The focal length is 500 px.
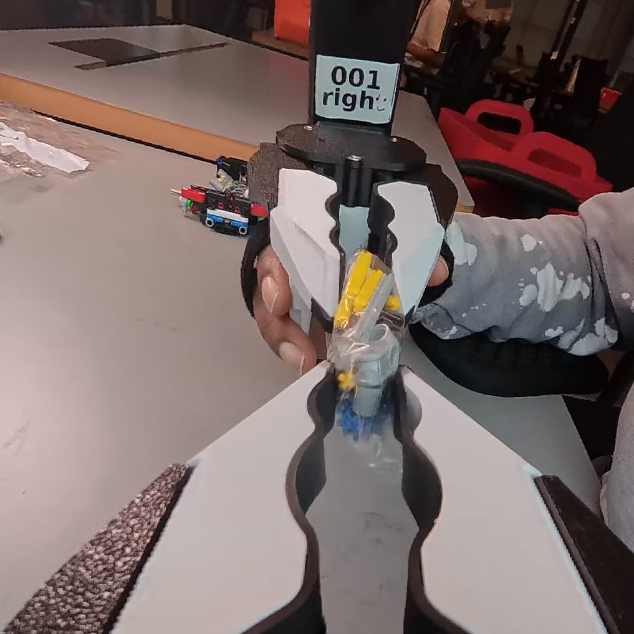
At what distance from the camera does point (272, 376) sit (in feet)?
1.14

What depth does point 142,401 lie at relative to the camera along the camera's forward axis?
0.30 meters

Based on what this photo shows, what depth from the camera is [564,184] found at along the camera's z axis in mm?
1019

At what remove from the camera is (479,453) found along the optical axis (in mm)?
94

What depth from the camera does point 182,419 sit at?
0.29m

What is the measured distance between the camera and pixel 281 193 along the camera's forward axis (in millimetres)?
219

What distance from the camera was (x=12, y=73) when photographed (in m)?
0.73

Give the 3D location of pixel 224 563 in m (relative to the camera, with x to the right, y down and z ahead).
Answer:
(-0.014, 0.038, 0.072)

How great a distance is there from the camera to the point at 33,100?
2.394 ft

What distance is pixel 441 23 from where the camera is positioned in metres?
3.69

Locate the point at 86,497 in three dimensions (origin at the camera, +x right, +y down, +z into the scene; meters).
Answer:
(-0.108, 0.088, 0.234)
